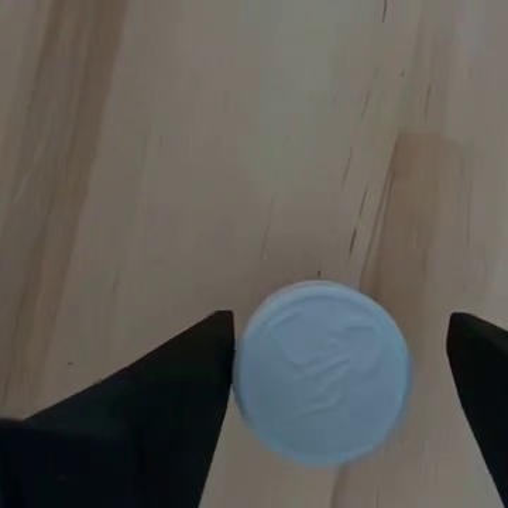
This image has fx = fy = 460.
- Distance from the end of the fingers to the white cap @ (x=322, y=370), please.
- 16 mm from the fingertips.
